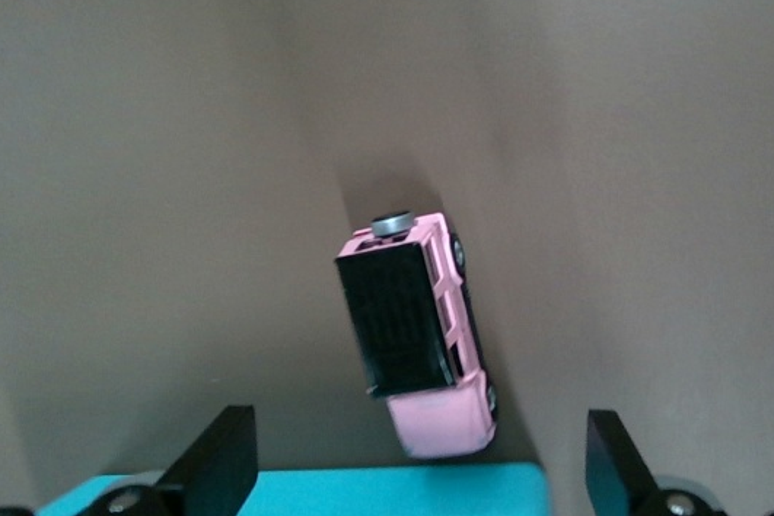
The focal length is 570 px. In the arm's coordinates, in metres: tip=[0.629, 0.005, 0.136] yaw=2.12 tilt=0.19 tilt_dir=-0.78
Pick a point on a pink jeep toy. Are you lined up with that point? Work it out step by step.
Pink jeep toy: pixel (400, 266)
Going straight down, the gripper lands at: (487, 290)
Offset right in the image ≈ -0.032 m
Offset up in the image ≈ 0.025 m
Image right, in the arm's axes = (cos(yaw), sin(yaw)) = (cos(2.12), sin(2.12)) = (-0.522, 0.853)
Image up, in the arm's axes = (-sin(yaw), cos(yaw)) = (-0.853, -0.522)
Move = offset right × image right + offset up × image up = -0.032 × (-0.522, 0.853) + 0.025 × (-0.853, -0.522) = (-0.005, -0.040) m
New position = tip + move = (0.629, 0.005) + (-0.005, -0.040) = (0.624, -0.035) m
Length of the move = √((-0.005)² + (-0.040)²) = 0.040 m
Lined up (within 0.02 m)? 0.040 ≥ 0.02, so no
